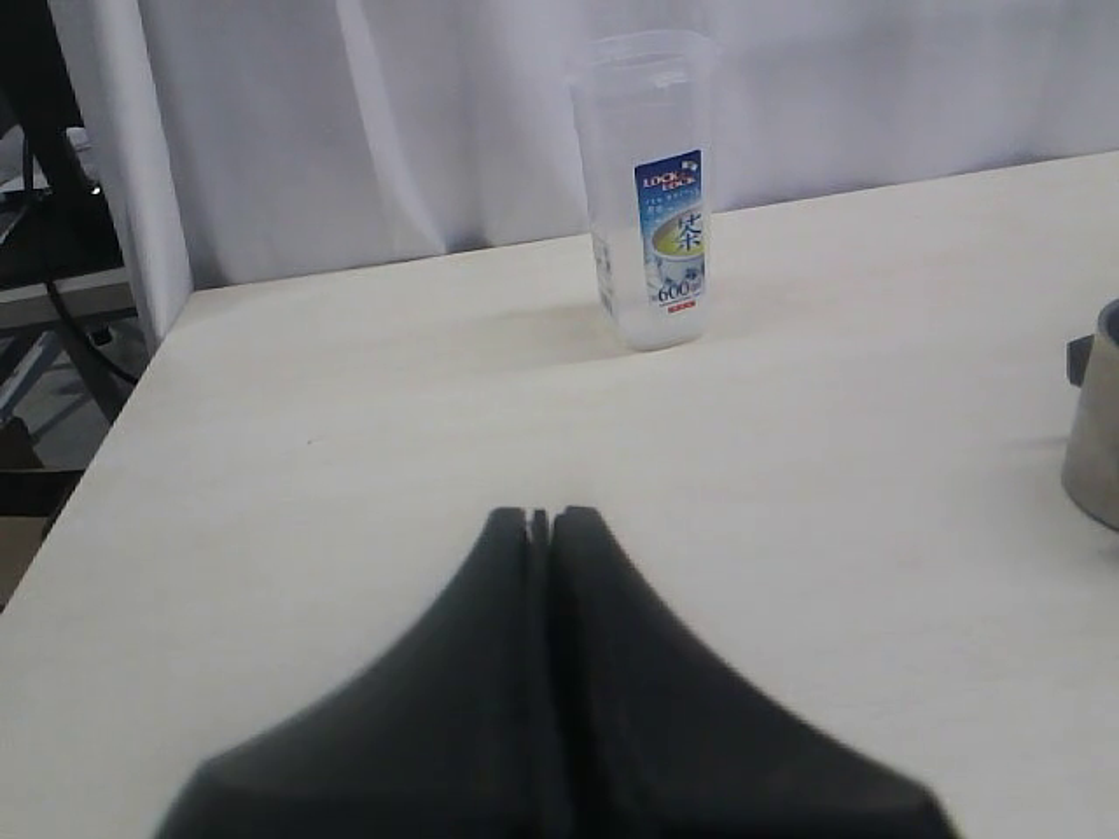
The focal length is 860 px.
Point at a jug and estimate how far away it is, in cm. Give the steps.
Pixel: (651, 194)
Opposite edges: (586, 189), (710, 189)
Apparent size = 710 - 586 = 124 px
Actual size ~ 6.9 cm
Depth = focal length * actual size / apparent size = 860 * 6.9 / 124 = 47.9 cm
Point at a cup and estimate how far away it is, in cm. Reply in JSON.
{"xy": [1100, 439], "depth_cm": 35.3}
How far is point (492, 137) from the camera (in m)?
0.63
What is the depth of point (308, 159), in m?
0.63
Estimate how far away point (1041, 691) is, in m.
0.30
